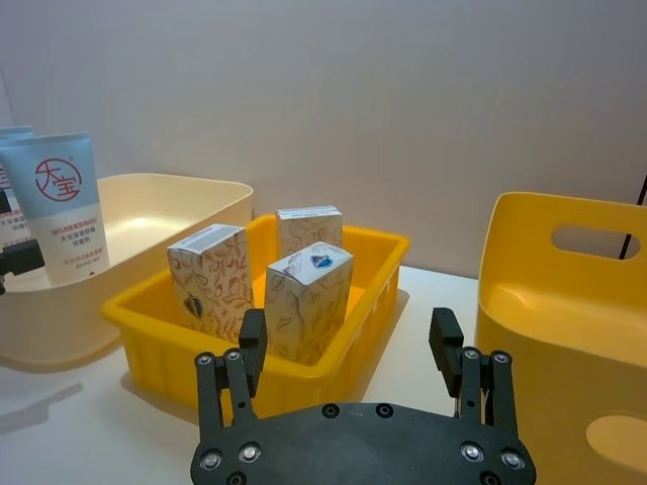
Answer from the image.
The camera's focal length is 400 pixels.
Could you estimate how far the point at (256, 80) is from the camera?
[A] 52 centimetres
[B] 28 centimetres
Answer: A
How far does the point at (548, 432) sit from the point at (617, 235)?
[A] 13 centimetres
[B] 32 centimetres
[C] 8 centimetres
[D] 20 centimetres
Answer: B
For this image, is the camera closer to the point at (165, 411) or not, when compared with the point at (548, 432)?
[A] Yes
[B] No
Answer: B
